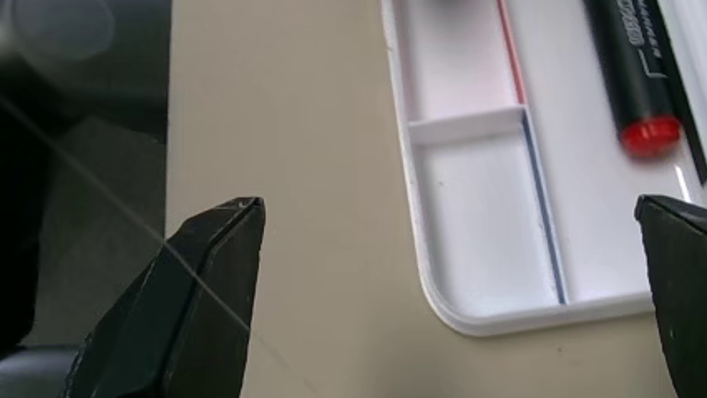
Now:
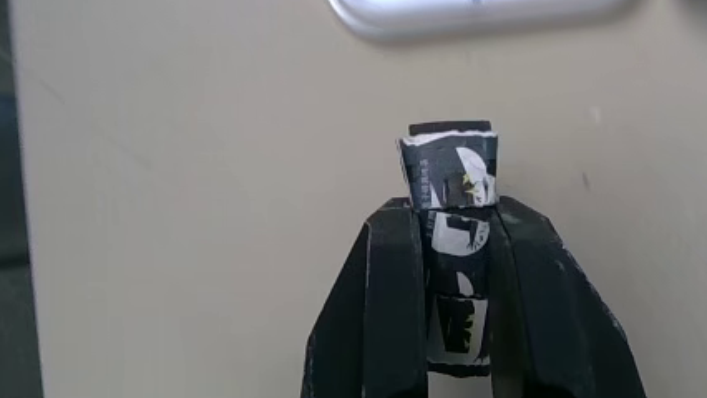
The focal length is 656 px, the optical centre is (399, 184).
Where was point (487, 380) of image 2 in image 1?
out of view
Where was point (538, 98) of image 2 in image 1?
[634, 393]
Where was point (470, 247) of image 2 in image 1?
out of view
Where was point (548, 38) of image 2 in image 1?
[638, 333]
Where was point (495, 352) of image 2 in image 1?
on the gripper
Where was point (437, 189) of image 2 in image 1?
out of view
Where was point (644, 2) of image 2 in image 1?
out of view
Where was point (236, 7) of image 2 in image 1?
[349, 313]
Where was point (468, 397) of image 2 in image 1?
out of view
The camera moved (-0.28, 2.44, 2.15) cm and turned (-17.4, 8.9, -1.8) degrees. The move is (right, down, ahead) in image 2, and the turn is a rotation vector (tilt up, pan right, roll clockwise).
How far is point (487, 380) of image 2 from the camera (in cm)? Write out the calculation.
Same point in image 1: out of view, so can't triangulate
Depth by eye ~ 16.9 cm
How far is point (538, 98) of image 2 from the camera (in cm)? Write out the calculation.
Same point in image 1: (634, 393)
Lens distortion: small
Without the rotation = (634, 393) rotated by (17.4, -8.9, 1.8) degrees = (512, 188)
Parallax in y = 188 - 98 = 90 px
Pixels from centre = 188 - 184 = 4 px
Depth = (focal length * move down - pixels from centre * move ahead) / parallax = (656 * 2.44 - 4 * 2.15) / 90 = (1600.64 - 8.6) / 90 = 1592.04 / 90 = 17.7 cm
